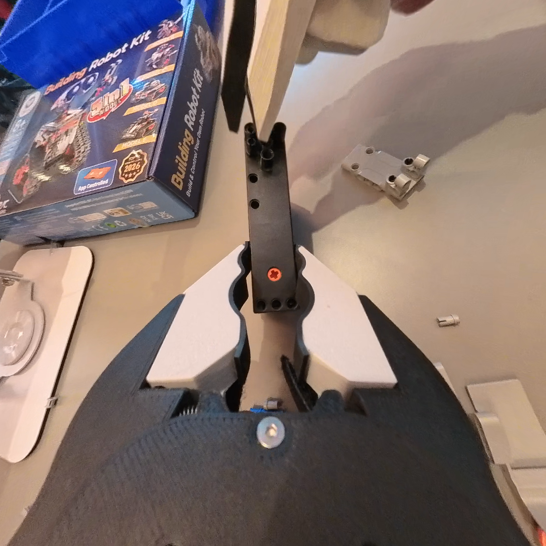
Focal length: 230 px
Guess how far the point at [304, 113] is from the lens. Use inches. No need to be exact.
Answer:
9
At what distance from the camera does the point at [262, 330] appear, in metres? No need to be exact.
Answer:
0.18
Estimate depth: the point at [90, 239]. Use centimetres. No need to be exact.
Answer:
29
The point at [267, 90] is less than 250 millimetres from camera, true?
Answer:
yes
